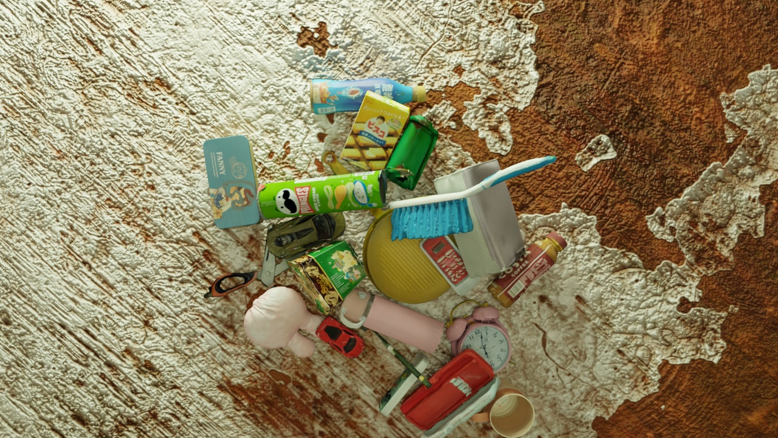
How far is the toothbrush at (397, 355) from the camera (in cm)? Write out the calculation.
Edges: (371, 330), (430, 386)
True size parallel to the image plane ≈ 15.6 cm
Size in the image = √((430 - 371)² + (386 - 330)²) = 81 px
Focal length ≈ 560 px
Depth = focal length × true size / size in the image = 560 × 15.6 / 81 = 107.9 cm
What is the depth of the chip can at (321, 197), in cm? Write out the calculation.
Edges: (258, 201), (386, 188)
True size parallel to the image plane ≈ 23.7 cm
Size in the image = √((386 - 258)² + (201 - 188)²) = 129 px
Depth = focal length × true size / size in the image = 560 × 23.7 / 129 = 102.9 cm
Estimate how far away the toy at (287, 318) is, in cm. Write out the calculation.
Edges: (246, 312), (316, 330)
True size parallel to the image plane ≈ 13.8 cm
Size in the image = √((316 - 246)² + (330 - 312)²) = 72 px
Depth = focal length × true size / size in the image = 560 × 13.8 / 72 = 107.3 cm
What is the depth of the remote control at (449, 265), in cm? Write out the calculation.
Edges: (423, 239), (466, 294)
True size parallel to the image plane ≈ 13.2 cm
Size in the image = √((466 - 423)² + (294 - 239)²) = 70 px
Depth = focal length × true size / size in the image = 560 × 13.2 / 70 = 105.6 cm
